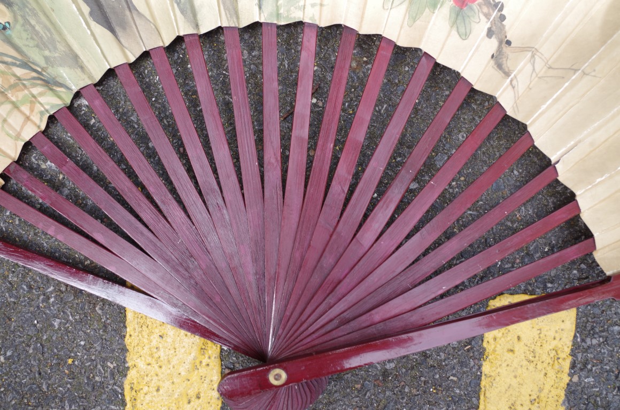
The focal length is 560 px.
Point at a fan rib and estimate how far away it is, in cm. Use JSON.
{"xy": [272, 166], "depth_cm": 61.6}
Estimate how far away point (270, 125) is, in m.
0.622
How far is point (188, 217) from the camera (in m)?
0.635
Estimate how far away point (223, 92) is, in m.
0.703
